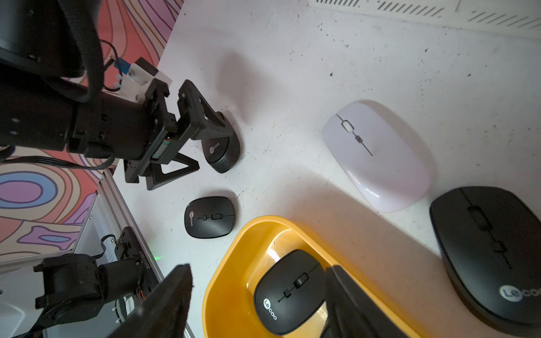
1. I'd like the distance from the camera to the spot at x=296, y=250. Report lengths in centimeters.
around 21.7 centimeters
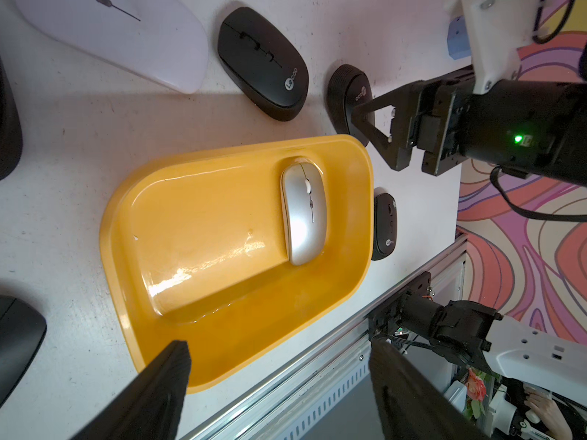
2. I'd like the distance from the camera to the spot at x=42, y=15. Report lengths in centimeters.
around 13.5 centimeters
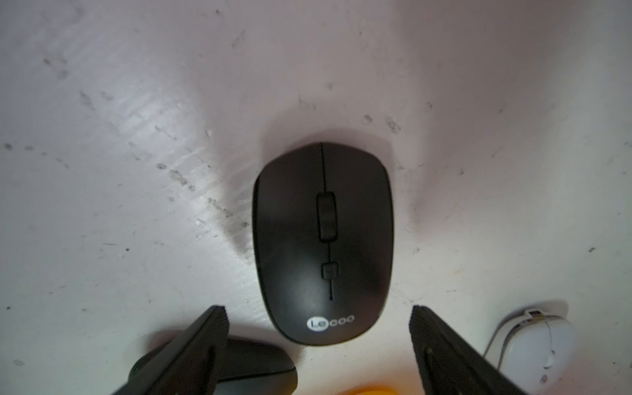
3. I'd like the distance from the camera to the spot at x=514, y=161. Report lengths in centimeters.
around 10.7 centimeters
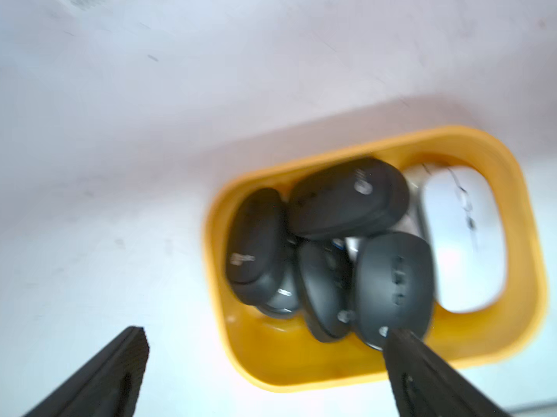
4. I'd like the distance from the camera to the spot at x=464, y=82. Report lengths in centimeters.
around 25.8 centimeters
